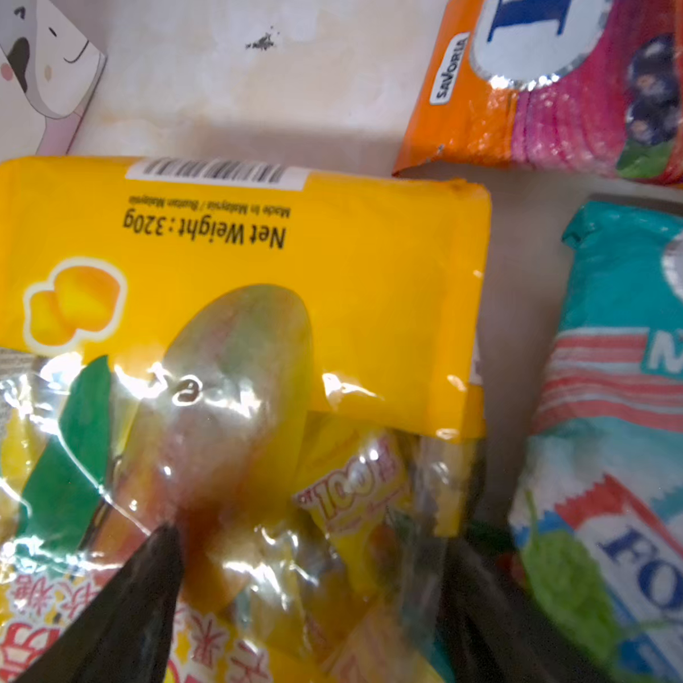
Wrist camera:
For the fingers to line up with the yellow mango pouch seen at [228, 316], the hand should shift 0.7 in to the left.
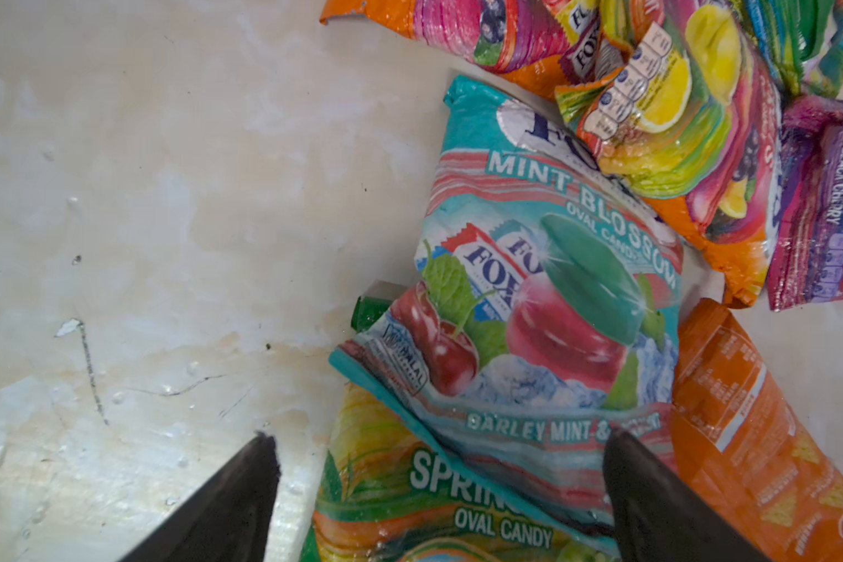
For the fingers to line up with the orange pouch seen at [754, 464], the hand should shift 5.6 in to the right.
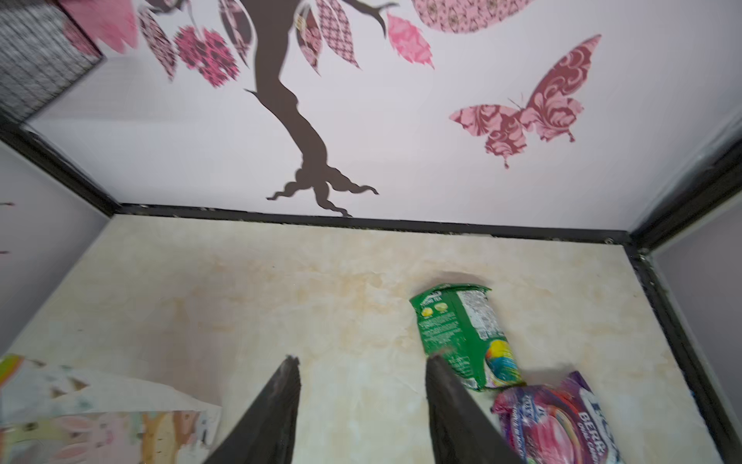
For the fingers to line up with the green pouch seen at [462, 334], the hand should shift 5.6 in to the right.
